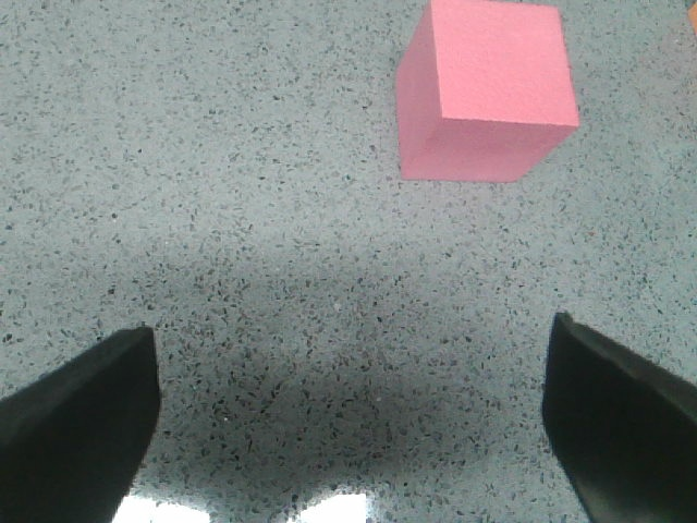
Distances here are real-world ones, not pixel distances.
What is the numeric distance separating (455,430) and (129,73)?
0.22 metres

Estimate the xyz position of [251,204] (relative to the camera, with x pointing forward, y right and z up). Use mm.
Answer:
(244, -45, 15)

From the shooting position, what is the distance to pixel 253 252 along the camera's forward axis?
23.7cm

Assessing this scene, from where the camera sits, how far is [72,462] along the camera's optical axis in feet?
0.23

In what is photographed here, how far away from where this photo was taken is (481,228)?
0.858 ft

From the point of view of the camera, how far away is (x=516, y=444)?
9.08 inches

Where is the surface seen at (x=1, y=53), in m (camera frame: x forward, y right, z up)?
(0.246, -0.159, 0.084)

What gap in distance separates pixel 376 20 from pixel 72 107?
0.16 m

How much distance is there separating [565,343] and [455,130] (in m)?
0.14

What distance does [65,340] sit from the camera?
21.3 cm

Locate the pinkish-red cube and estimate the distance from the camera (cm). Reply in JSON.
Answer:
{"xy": [485, 88], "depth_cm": 21.7}

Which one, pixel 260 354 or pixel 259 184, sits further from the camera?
pixel 259 184

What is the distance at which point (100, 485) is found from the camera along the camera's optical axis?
3.03 inches

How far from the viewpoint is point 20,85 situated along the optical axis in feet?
0.80

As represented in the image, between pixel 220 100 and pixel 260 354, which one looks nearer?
pixel 260 354

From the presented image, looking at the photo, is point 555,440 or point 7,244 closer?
point 555,440

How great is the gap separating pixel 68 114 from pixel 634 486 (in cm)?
25.3

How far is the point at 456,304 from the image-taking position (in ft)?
0.81
